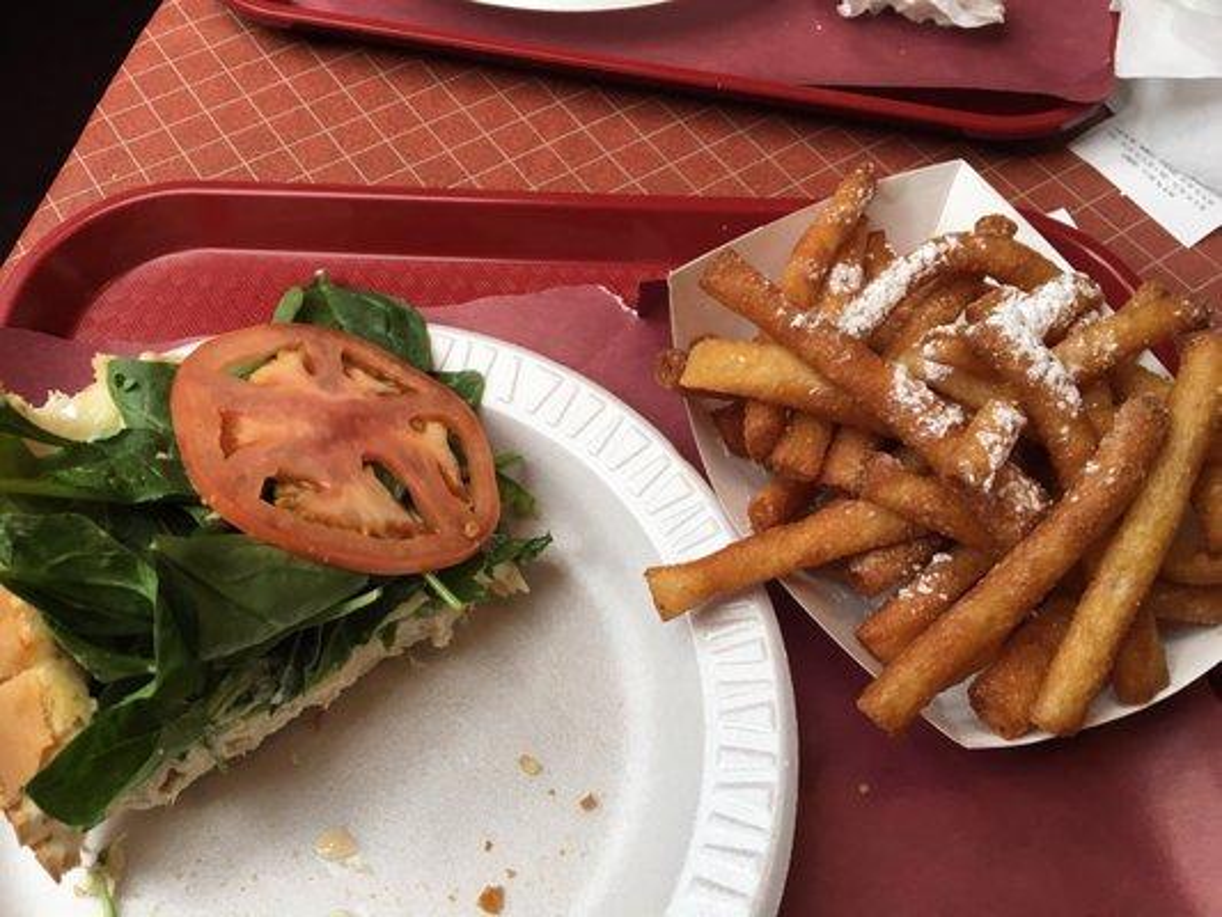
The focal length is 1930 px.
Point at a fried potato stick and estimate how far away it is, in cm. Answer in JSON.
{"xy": [863, 372], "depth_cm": 43.1}
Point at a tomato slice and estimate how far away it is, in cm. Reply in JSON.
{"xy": [333, 450], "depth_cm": 44.8}
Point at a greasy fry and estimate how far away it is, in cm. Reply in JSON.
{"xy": [1133, 546], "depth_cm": 41.9}
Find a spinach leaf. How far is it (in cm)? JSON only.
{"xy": [246, 590], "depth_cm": 43.2}
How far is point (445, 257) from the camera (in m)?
0.554
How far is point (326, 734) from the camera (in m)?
0.467
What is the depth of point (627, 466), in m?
0.482
